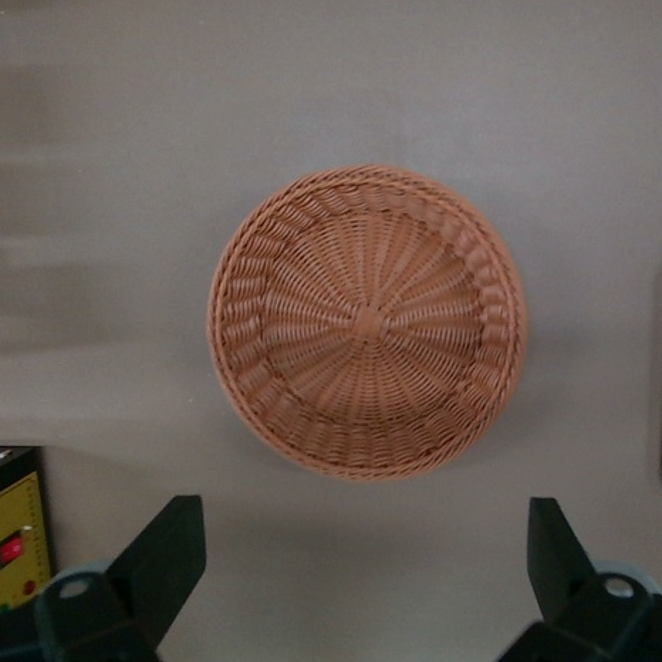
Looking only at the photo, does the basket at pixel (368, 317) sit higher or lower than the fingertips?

higher

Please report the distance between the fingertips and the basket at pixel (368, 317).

15.3 in

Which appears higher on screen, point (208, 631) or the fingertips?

the fingertips

